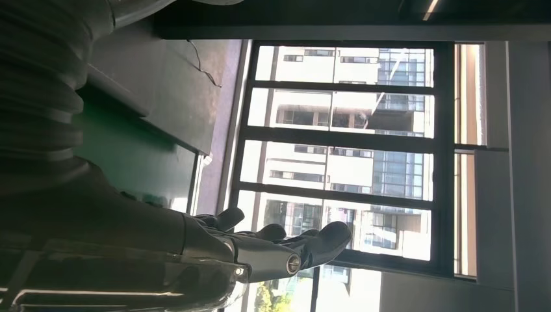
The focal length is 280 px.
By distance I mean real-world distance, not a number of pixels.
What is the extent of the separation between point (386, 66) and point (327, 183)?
1148 millimetres

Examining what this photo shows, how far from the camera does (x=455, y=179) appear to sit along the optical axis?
6.887ft

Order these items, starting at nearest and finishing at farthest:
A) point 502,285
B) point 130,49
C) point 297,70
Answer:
point 130,49
point 502,285
point 297,70

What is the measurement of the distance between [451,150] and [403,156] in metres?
0.353

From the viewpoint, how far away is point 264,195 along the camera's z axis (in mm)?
2458

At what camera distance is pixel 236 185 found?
8.292ft

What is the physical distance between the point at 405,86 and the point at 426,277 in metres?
1.500

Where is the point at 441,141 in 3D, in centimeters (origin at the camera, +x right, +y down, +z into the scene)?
(130.9, -14.4, 217.8)

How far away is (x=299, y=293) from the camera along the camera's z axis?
215.8 cm

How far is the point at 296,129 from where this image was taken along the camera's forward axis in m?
2.490

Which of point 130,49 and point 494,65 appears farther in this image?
point 494,65

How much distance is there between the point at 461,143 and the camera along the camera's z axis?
2141 millimetres

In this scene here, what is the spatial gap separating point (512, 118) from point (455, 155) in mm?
450

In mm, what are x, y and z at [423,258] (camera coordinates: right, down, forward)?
(1099, 726, 2042)

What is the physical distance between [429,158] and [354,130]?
2.014 ft

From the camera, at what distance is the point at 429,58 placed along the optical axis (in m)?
2.350

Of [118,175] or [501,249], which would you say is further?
[501,249]

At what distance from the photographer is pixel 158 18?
16.72 inches

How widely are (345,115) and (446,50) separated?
986mm

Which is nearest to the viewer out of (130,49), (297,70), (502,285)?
(130,49)

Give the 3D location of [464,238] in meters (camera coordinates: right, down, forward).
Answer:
(1.372, 0.573, 2.004)

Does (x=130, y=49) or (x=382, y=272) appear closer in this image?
(x=130, y=49)

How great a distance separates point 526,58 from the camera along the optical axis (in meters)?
1.832
